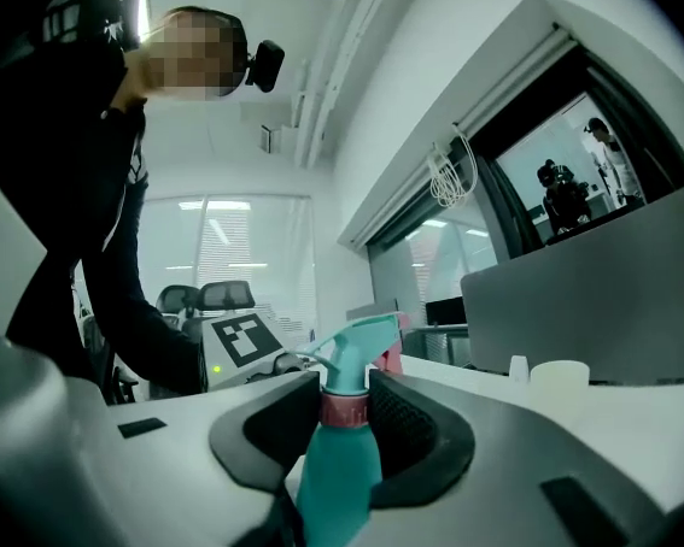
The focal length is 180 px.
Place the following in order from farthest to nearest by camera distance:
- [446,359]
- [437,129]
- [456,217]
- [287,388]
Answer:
[446,359]
[456,217]
[437,129]
[287,388]

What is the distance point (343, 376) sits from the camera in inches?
3.83

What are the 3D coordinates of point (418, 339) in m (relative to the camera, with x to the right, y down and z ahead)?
(0.761, 0.653, 1.679)

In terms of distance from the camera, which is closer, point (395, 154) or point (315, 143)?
point (395, 154)

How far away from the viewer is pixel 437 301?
149.2 centimetres

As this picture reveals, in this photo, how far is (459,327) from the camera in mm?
1279

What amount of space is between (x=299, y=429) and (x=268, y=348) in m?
0.093

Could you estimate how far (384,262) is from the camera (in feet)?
6.264

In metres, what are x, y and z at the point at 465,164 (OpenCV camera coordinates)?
(0.592, -0.539, 0.721)

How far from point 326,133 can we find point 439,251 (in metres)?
1.917

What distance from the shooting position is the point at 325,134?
6.434 ft

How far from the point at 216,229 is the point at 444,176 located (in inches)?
79.12

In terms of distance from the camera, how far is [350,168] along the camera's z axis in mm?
1552

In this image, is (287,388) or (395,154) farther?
(395,154)

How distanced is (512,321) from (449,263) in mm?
1102

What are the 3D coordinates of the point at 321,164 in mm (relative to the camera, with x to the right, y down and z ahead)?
(-261, -1391, 2144)

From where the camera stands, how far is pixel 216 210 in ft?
5.617

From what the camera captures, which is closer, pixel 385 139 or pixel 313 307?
pixel 385 139

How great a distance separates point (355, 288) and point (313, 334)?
0.892m

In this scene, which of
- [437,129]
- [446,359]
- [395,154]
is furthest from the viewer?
[446,359]

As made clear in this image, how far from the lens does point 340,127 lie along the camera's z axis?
183.8 centimetres

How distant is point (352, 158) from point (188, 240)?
1795 millimetres

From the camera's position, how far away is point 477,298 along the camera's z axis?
0.373 m
